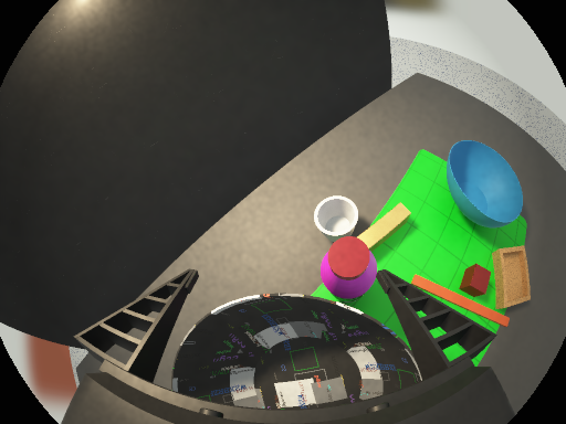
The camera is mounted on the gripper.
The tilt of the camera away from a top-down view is 35°.
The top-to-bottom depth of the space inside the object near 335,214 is 4.0 centimeters.
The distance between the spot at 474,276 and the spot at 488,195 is 16.6 centimeters.
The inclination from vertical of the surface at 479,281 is 89°.
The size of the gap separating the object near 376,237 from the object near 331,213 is 1.0 centimeters.
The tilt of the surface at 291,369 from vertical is 90°.
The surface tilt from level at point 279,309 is 69°.
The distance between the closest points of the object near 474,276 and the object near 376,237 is 12.3 centimeters.
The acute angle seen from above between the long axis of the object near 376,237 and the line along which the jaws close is 29°.
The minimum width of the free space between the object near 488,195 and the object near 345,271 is 16.0 centimeters.
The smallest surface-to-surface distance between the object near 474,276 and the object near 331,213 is 18.3 centimeters.
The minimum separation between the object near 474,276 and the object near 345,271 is 14.4 centimeters.
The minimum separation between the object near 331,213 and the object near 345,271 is 3.0 centimeters.
